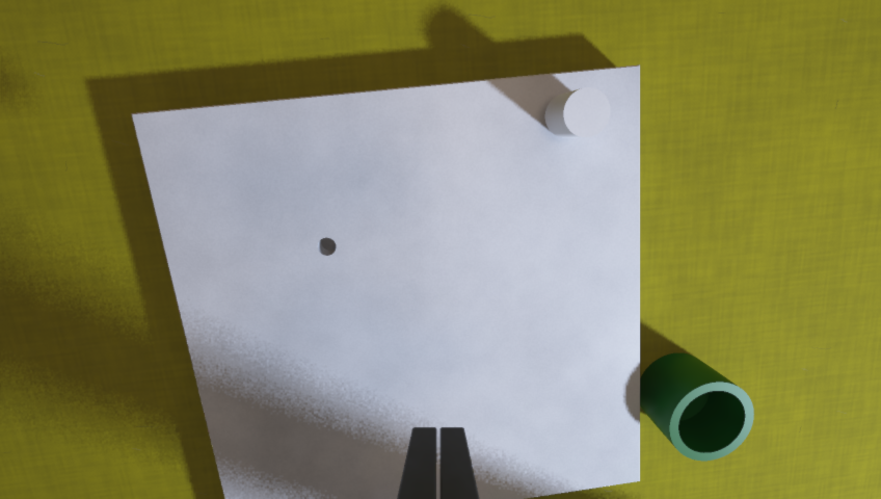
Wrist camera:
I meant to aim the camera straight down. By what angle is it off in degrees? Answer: 14°
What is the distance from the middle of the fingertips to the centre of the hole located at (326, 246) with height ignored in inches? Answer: 2.0 inches
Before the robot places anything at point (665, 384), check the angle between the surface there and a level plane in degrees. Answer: 89°
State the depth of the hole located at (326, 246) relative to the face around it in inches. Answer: 0.4 inches
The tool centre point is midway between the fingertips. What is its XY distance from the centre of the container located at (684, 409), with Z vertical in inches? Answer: 5.8 inches
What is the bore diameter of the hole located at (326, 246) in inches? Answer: 0.3 inches
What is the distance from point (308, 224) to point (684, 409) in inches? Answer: 7.6 inches
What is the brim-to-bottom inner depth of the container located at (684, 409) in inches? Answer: 1.0 inches
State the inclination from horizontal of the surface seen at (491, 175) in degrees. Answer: 0°
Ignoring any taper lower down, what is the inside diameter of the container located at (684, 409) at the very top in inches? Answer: 1.3 inches
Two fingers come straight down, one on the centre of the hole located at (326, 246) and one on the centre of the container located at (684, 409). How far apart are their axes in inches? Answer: 7.8 inches
